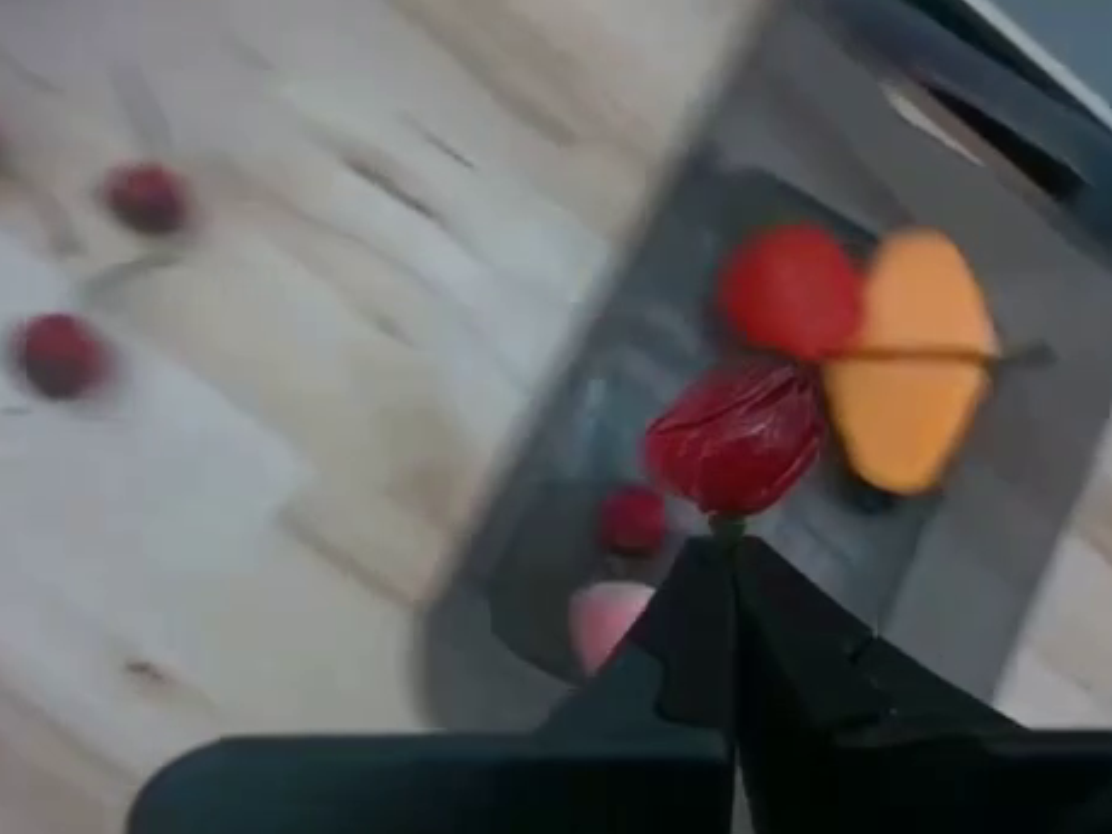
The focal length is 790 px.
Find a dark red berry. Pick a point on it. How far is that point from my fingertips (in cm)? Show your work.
Where the fingertips would meet: pixel (725, 567), depth ≈ 10.9 cm
Dark red berry: pixel (56, 346), depth ≈ 20.8 cm
Ahead = object depth - fingertip depth = 20.8 - 10.9 = 9.9 cm
Right of the fingertips ≈ -16.9 cm
Down from the fingertips ≈ -4.2 cm
Total distance = sqrt(ahead^2 + right^2 + down^2) = sqrt(9.9^2 + (-16.9)^2 + (-4.2)^2) = 20.0 cm
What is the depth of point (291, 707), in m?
0.225
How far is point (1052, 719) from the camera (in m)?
0.265
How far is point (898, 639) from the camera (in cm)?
25.8
